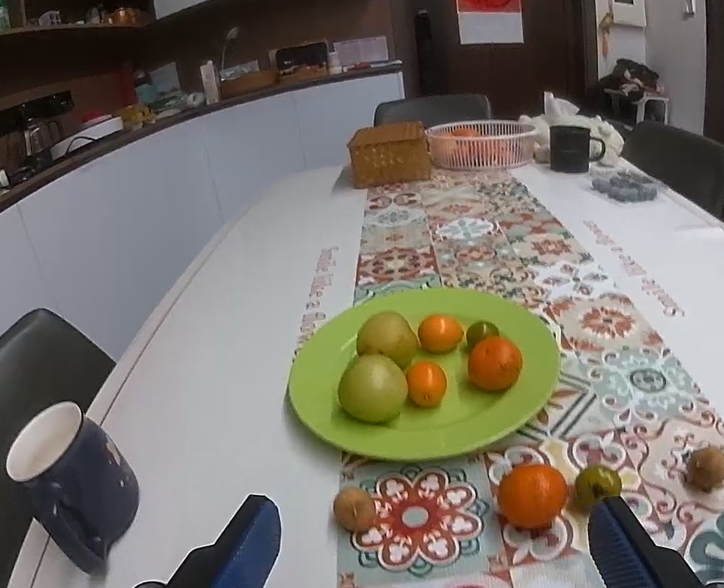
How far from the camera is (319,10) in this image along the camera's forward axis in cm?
190.9

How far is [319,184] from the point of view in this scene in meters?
1.05

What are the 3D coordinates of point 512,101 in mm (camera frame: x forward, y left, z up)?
(2238, -752, 1060)

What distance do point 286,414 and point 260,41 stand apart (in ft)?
7.02

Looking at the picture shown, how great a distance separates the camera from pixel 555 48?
81.46 inches

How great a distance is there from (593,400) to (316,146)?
183.9cm

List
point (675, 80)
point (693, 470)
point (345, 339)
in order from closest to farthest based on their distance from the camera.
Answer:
1. point (693, 470)
2. point (345, 339)
3. point (675, 80)

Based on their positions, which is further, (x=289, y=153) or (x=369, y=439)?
(x=289, y=153)

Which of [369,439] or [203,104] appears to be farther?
[203,104]

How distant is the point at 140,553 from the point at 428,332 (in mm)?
289

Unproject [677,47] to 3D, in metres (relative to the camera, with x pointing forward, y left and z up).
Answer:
(1.542, -1.343, 1.230)

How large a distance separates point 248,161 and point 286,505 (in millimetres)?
1914

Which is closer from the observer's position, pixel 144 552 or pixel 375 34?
pixel 144 552

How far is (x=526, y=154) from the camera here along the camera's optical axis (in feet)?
3.13

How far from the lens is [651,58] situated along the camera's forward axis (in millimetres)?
1786

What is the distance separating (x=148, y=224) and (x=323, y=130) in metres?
0.86

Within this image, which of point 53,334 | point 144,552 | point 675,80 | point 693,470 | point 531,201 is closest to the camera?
point 693,470

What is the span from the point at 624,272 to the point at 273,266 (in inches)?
18.37

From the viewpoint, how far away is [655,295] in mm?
425

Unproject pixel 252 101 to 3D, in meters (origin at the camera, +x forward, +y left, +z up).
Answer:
(1.868, 0.493, 0.849)

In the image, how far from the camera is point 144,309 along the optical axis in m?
1.36

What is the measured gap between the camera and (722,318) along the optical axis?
368mm

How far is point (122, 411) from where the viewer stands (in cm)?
42.3
